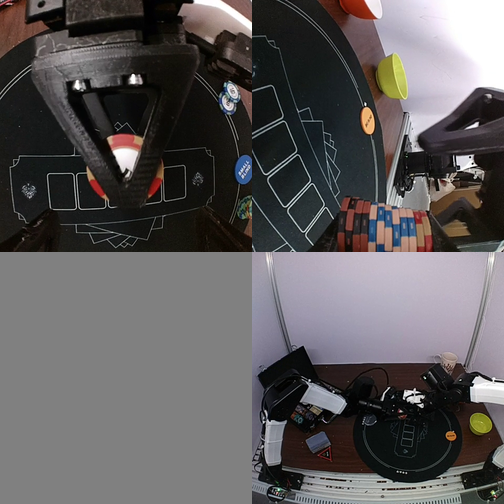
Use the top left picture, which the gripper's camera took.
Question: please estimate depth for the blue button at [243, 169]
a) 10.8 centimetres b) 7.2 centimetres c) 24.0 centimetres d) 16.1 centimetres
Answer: c)

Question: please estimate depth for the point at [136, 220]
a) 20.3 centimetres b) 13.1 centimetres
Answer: a)

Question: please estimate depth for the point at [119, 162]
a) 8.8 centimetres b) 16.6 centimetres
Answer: a)

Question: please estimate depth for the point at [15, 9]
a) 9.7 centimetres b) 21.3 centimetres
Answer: b)

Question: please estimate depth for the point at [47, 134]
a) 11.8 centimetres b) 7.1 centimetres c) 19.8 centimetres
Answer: c)

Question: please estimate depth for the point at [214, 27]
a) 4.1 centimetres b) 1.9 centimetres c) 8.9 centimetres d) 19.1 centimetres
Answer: c)

